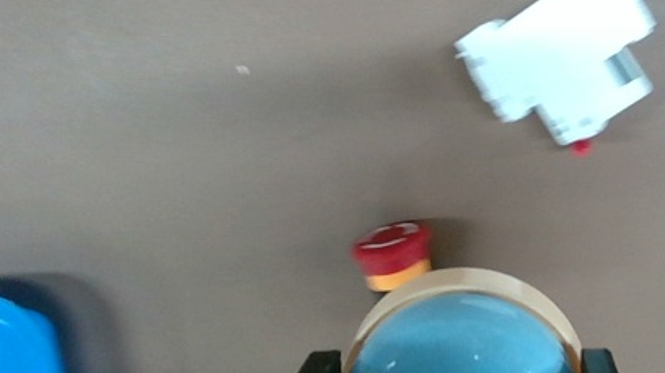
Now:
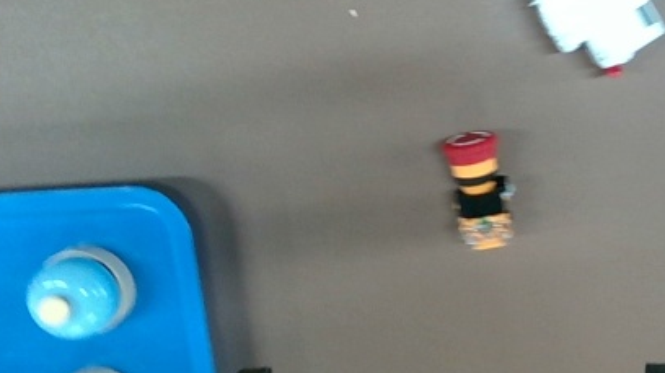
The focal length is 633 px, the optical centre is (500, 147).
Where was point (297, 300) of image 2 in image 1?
out of view
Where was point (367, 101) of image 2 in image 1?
[265, 181]
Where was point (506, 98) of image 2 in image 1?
[443, 177]
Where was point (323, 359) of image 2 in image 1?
out of view
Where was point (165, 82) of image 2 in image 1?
[25, 157]
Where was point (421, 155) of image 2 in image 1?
[337, 251]
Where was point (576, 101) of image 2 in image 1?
[538, 182]
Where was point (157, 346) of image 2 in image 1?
out of view
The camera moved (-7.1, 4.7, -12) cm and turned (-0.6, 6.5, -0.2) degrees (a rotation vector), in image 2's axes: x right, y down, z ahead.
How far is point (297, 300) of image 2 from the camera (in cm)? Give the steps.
In image 1: out of view, so can't triangulate
Depth ≈ 47.0 cm
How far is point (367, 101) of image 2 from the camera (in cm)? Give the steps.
In image 1: (265, 181)
Lens distortion: small
With the camera's turn undone = (265, 181) rotated by (0.6, -6.5, 0.2) degrees = (179, 175)
Parallax in x = 179 - 367 = -188 px
Pixels from centre = 179 - 500 = -321 px
Depth = (focal length · move right - pixels from centre · move ahead) / parallax = (633 · (-7.1) - (-321) · (-12)) / (-188) = (-4494.3 - 3852) / (-188) = -8346.3 / (-188) = 44.4 cm
